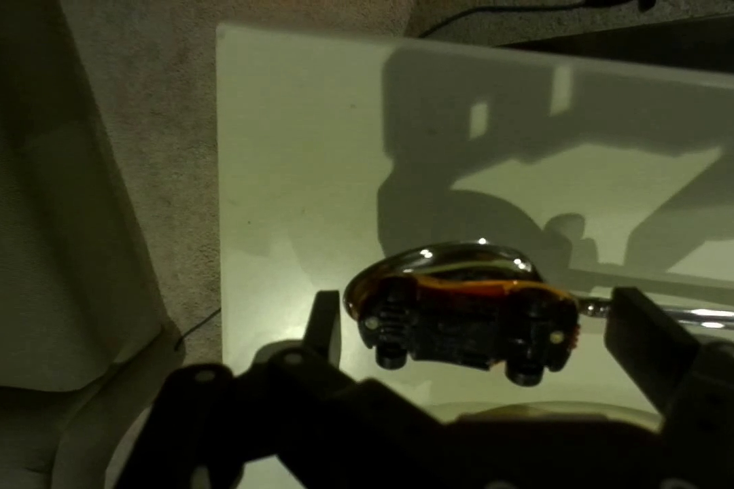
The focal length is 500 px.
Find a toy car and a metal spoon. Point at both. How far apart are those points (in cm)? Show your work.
Toy car: at (461, 333), depth ≈ 14.7 cm
Metal spoon: at (725, 316), depth ≈ 16.5 cm
Offset across the image ≈ 9.0 cm
Depth offset = 16.5 − 14.7 = 1.8 cm
Straight-line distance = √(offset across the image² + depth offset²) = √(9.0² + 1.8²) = 9.2 cm
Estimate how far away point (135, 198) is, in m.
1.461
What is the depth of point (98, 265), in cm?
132.5
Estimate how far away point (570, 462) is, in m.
0.085
